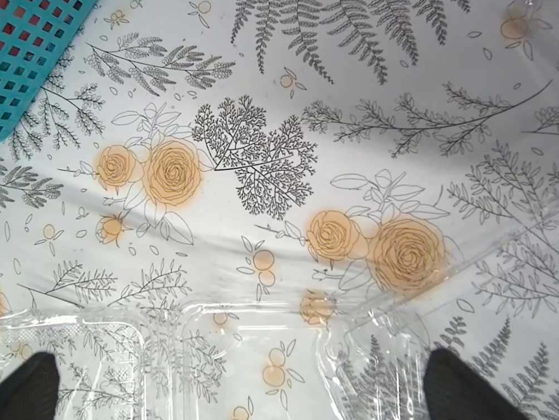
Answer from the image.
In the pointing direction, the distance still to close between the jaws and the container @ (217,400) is 0.078 m.
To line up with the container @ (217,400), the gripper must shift left.
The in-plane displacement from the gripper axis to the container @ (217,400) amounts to 0.012 m left and 0.133 m down.
